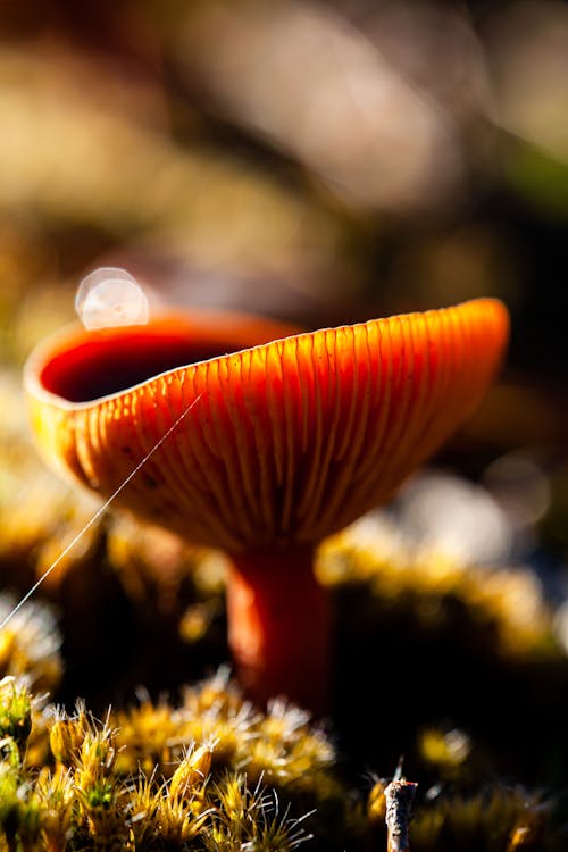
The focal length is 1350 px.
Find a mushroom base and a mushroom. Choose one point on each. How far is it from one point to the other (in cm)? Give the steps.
Mushroom base: at (280, 627), depth ≈ 10.2 cm
Mushroom: at (262, 445), depth ≈ 8.7 cm
Offset in the image plane ≈ 1.4 cm
Depth offset = 10.2 - 8.7 = 1.5 cm
Straight-line distance = √(offset in the image plane² + depth offset²) = √(1.4² + 1.5²) = 2.1 cm
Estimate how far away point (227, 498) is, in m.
0.092
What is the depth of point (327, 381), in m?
0.084
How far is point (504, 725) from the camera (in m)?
0.115
